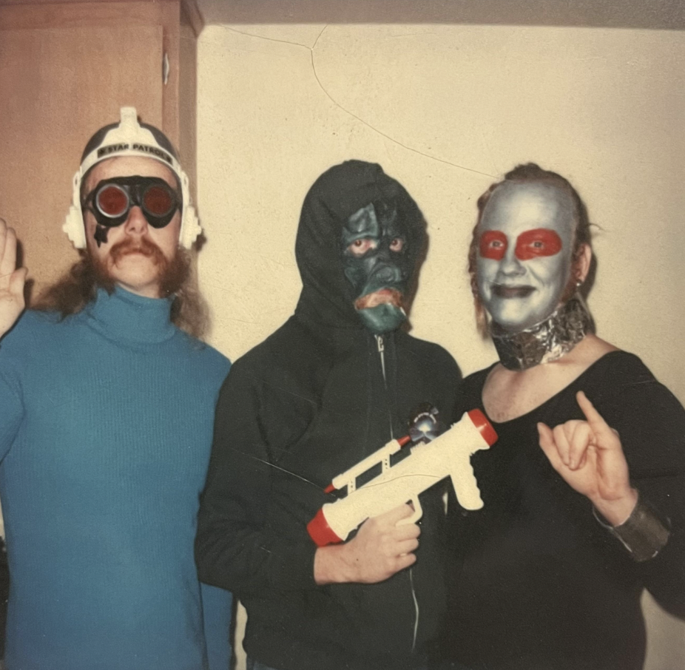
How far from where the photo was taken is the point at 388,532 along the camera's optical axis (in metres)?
1.27

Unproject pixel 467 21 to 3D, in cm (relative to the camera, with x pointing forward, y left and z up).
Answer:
(144, -26, 64)

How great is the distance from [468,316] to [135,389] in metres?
0.67

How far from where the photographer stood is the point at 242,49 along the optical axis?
4.70 feet

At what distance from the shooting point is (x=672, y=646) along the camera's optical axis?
1389 millimetres

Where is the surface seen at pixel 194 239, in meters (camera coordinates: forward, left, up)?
(1.38, 0.29, 0.19)

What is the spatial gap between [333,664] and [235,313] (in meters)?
0.69

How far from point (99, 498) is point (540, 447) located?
0.81 meters

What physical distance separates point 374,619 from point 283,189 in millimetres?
849

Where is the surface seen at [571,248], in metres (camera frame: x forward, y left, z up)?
(1.32, -0.43, 0.16)

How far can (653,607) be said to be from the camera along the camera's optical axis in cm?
134

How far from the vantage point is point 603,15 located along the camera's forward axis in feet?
4.70

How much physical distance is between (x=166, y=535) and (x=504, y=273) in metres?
0.80

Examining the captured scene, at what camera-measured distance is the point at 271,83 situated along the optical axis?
1435mm

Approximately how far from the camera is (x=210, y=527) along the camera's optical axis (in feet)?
4.24

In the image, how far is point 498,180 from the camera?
1405mm

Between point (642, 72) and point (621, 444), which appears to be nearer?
point (621, 444)

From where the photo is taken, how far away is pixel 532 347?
4.21 feet

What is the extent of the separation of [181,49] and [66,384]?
0.69 metres
